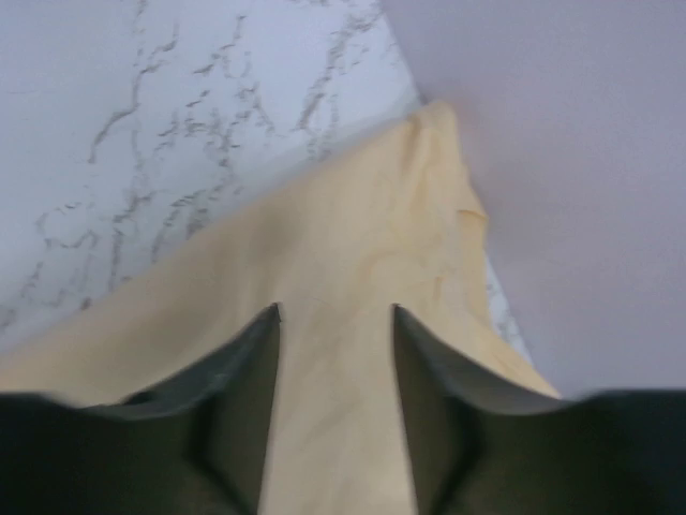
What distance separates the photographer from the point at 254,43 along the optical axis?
0.194 metres

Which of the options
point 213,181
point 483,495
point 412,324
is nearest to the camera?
point 483,495

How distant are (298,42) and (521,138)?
142 millimetres

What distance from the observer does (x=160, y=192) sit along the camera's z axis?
0.167 m

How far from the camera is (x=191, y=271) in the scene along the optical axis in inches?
6.61

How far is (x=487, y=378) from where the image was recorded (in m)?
0.085

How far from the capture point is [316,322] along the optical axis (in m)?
0.217

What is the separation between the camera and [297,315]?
0.684 ft

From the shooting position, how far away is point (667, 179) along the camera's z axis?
214 mm

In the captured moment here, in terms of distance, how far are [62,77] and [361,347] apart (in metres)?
0.183

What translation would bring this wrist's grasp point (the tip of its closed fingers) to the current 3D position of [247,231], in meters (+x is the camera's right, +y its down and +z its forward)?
(-0.039, -0.033, 0.034)

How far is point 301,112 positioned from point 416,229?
0.094 meters

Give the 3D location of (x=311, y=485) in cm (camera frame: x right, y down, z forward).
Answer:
(-1.6, 11.8, 21.7)

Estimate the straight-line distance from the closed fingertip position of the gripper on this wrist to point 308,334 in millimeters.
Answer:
69

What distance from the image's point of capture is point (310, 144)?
0.709 ft

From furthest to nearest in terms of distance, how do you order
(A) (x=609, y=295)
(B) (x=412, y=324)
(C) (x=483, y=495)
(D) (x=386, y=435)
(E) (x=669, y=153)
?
(A) (x=609, y=295)
(D) (x=386, y=435)
(E) (x=669, y=153)
(B) (x=412, y=324)
(C) (x=483, y=495)

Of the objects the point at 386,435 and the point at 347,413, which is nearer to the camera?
the point at 347,413

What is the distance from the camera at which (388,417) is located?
0.256 metres

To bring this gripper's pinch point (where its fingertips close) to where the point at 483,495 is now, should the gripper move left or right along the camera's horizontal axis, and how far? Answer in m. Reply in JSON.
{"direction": "right", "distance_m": 0.024}

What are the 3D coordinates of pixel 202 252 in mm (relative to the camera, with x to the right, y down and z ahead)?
(-57, -2, 171)

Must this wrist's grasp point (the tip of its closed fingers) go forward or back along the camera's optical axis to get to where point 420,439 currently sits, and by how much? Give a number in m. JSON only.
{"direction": "back", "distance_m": 0.049}

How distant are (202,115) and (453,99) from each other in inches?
6.32

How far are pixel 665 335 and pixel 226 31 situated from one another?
31.9 centimetres

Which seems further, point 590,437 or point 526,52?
point 526,52

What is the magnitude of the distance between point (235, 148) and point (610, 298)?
0.262 m

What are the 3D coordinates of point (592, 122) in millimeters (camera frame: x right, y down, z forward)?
(133, -72, 220)
